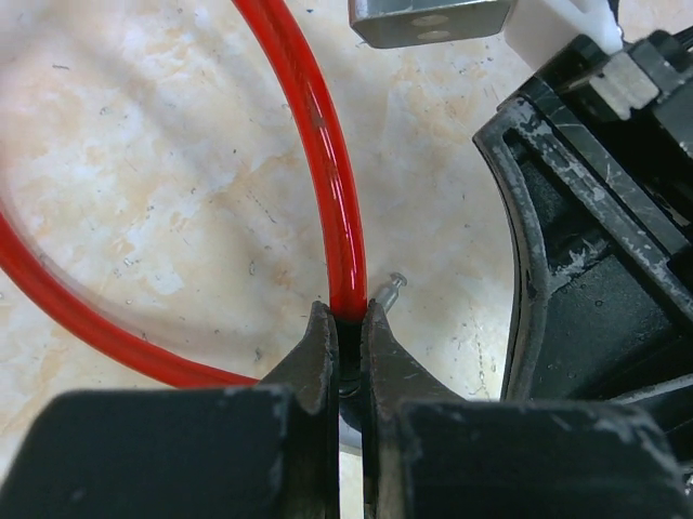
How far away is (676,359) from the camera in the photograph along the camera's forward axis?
0.104 m

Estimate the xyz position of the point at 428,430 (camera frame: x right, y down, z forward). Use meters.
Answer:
(0.006, 0.013, 0.032)

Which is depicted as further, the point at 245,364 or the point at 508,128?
the point at 245,364

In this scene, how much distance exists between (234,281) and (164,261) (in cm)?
3.5

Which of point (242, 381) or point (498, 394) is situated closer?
point (242, 381)

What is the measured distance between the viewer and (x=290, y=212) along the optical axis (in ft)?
0.720

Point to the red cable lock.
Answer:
[325, 163]

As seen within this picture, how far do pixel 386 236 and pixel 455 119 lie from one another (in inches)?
3.21

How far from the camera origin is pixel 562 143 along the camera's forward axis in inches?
3.57

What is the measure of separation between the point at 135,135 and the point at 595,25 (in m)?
0.202

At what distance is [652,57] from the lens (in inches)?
2.99

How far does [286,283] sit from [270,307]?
0.56 inches

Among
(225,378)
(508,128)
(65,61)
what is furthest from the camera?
(65,61)

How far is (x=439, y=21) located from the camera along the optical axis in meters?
0.112

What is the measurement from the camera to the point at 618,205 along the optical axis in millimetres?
91

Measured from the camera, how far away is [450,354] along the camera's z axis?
0.734 ft

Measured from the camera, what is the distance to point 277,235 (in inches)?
8.53

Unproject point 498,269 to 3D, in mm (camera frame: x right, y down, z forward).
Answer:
(82, 5, 235)
